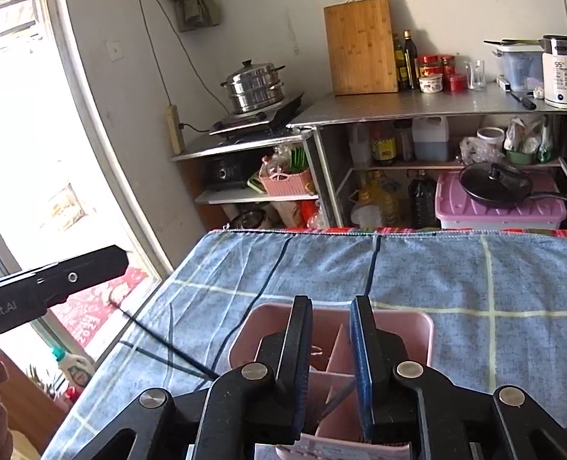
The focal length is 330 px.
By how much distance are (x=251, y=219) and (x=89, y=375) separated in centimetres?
110.3

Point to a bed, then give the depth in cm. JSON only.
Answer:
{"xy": [520, 293], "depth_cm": 33.4}

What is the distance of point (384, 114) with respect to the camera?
1.059 m

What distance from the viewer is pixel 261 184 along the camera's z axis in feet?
4.830

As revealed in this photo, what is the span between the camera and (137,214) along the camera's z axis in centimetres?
145.5

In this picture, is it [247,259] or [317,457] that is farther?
[247,259]

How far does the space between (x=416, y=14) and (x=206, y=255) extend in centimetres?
129.6

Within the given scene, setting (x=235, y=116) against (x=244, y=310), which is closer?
(x=244, y=310)

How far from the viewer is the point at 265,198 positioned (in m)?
1.467

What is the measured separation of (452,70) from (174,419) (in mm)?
1500

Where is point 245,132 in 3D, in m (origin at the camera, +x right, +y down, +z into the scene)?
(-0.162, -0.400, 1.336)

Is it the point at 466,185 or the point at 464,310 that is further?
the point at 466,185

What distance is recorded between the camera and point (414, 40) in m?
1.198

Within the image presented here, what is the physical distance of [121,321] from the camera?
144.9 centimetres

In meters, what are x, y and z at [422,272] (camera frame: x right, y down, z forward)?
(0.188, 0.060, 0.425)

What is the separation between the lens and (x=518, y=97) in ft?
2.863

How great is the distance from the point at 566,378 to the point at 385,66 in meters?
1.359

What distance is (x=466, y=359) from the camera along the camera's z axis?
299mm

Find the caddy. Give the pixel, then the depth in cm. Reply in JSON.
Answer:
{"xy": [401, 325], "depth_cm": 23.0}
